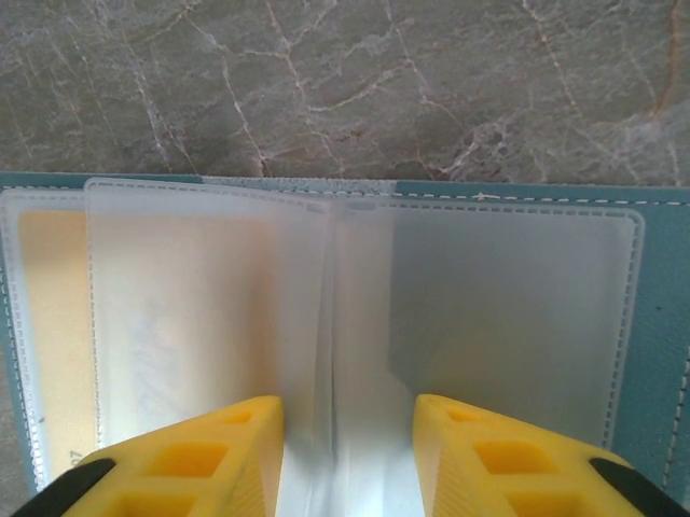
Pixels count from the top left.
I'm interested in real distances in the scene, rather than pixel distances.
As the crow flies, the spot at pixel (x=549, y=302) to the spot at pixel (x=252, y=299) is 6 centimetres.
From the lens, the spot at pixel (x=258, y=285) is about 9 centimetres away.
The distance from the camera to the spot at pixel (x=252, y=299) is 9 centimetres.
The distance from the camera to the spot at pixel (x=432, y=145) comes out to 8 centimetres.
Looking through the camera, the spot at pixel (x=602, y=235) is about 8 centimetres away.
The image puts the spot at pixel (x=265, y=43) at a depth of 9 centimetres.
